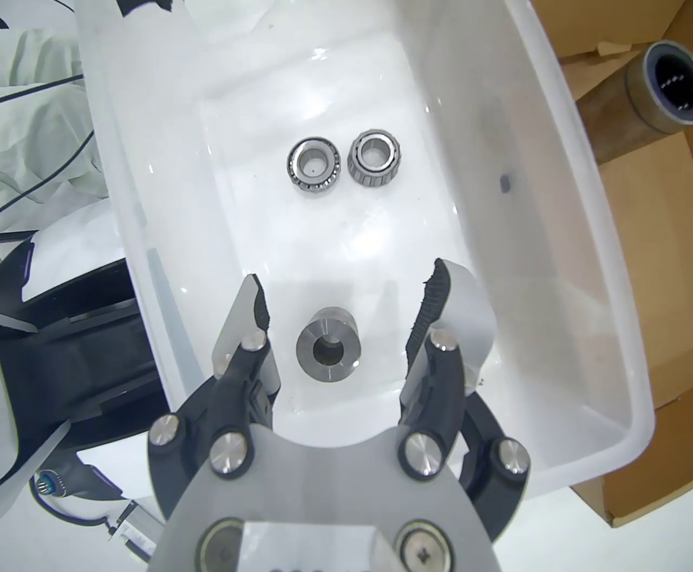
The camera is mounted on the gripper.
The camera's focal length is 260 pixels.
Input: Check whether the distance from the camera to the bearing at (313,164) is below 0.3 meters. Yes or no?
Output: yes
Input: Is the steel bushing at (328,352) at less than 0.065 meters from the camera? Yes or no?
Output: no
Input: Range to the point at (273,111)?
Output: 0.196 meters or so.
